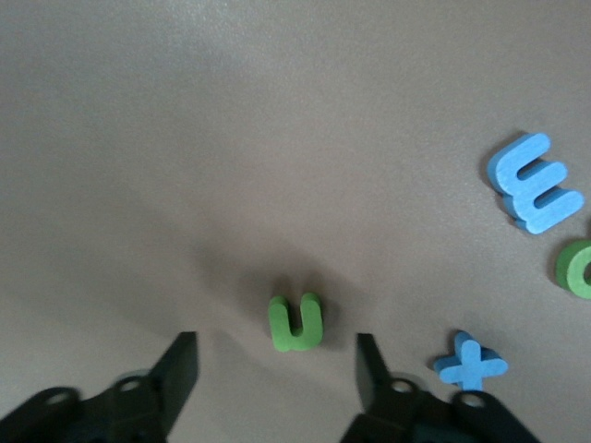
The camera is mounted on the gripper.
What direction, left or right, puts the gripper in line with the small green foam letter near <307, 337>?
right
